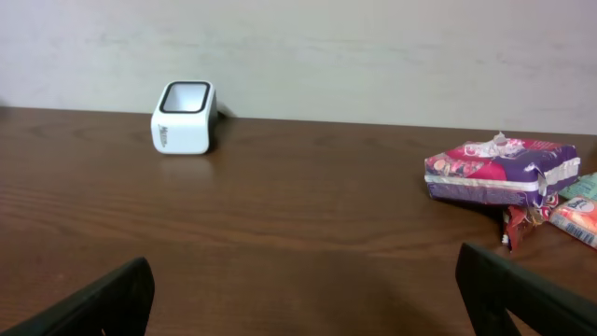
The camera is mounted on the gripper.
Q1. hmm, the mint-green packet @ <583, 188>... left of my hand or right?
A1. right

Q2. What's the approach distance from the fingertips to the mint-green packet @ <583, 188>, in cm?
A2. 24.8 cm

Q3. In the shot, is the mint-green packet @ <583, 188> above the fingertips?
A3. yes

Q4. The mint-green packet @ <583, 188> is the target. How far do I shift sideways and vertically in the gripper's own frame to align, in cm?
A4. right: 34.4 cm; down: 10.2 cm

